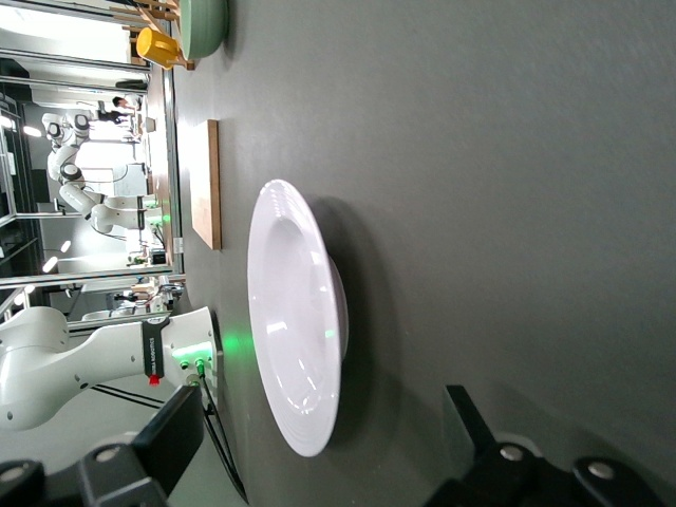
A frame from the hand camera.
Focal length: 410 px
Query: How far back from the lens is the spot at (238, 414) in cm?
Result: 72.1 centimetres
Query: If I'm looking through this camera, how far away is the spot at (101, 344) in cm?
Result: 79.2 centimetres
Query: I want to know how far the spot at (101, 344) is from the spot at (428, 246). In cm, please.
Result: 79.2 centimetres
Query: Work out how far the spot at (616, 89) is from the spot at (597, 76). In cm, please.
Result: 0.9 centimetres
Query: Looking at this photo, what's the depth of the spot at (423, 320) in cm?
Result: 22.5 centimetres
